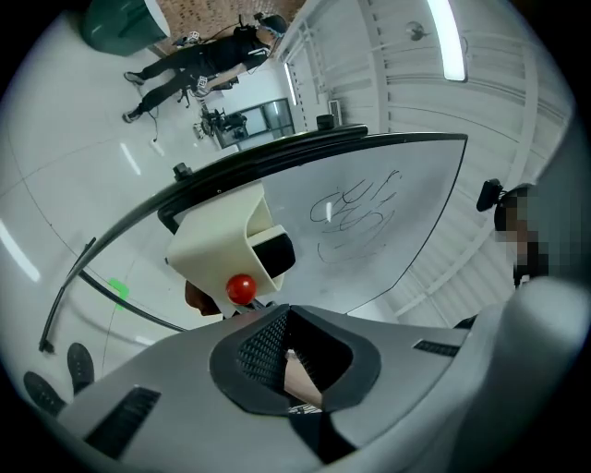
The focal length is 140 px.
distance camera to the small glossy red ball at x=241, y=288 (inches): 5
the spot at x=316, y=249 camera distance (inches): 13
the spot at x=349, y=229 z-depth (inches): 12
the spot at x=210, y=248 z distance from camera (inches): 4
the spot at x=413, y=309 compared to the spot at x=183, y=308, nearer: spot at x=183, y=308
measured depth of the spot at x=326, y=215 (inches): 10
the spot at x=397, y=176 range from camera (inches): 9
